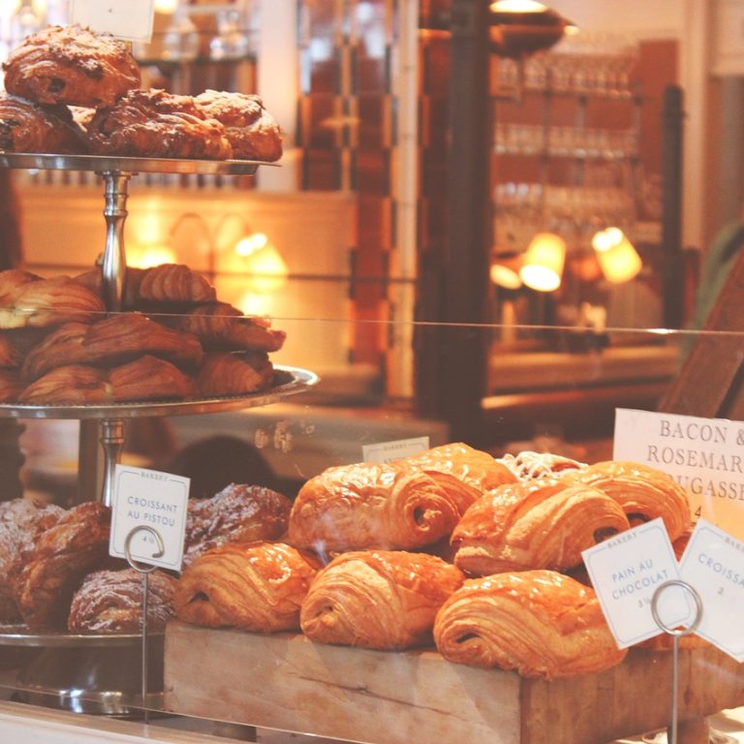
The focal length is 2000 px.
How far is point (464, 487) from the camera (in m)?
1.400
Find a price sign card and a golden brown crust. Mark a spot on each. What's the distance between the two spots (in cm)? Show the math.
Price sign card: pixel (637, 582), depth ≈ 125.7 cm
Golden brown crust: pixel (527, 625), depth ≈ 124.7 cm
Gap in the image plane ≈ 7.5 cm
Depth gap = 125.7 − 124.7 = 1.0 cm
Distance = √(gap in the image plane² + depth gap²) = √(7.5² + 1.0²) = 7.6 cm
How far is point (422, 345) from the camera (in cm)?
154.6
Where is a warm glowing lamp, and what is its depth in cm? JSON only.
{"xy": [543, 263], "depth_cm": 399.4}
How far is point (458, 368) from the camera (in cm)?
157.3
